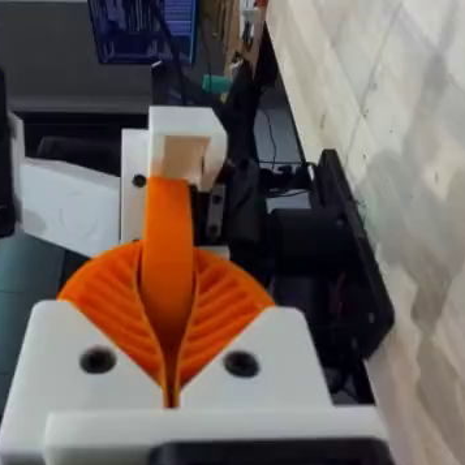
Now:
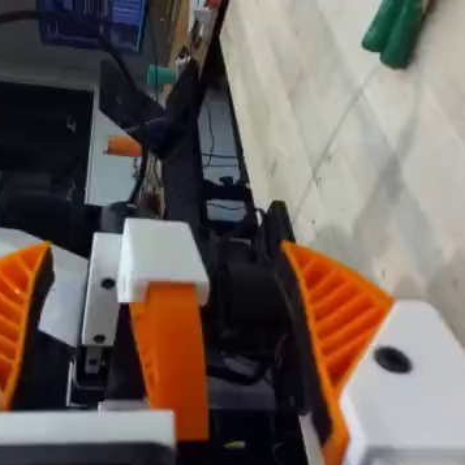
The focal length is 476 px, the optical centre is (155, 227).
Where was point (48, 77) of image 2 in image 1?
[111, 103]
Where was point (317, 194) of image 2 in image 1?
[365, 127]
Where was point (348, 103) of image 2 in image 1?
[388, 23]
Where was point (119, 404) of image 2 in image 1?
hidden
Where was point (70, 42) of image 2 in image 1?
[126, 58]
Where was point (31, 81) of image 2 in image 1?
[95, 108]
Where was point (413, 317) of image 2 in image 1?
on the gripper
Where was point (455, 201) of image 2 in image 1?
out of view
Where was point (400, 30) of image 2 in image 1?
out of view
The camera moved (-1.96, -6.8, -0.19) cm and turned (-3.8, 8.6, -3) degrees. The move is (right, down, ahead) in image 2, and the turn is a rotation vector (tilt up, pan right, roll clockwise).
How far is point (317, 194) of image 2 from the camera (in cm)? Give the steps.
Match in image 1: (365, 127)
Lens distortion: small
Without the rotation = (365, 127) rotated by (3.8, -8.6, 3) degrees = (292, 109)
Shift in y = 109 - 194 = -85 px
Pixels from centre = 109 - 227 = -118 px
Depth = (focal length * move down - pixels from centre * move ahead) / shift = (476 * (-6.8) - (-118) * (-0.19)) / (-85) = (-3236.8 - 22.42) / (-85) = -3259.22 / (-85) = 38.3 cm
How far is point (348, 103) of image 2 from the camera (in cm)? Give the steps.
Match in image 1: (388, 23)
Lens distortion: small
Without the rotation = (388, 23) rotated by (3.8, -8.6, 3) degrees = (321, 9)
Shift in y = 9 - 103 = -94 px
Pixels from centre = 9 - 227 = -218 px
Depth = (focal length * move down - pixels from centre * move ahead) / shift = (476 * (-6.8) - (-218) * (-0.19)) / (-94) = (-3236.8 - 41.42) / (-94) = -3278.22 / (-94) = 34.9 cm
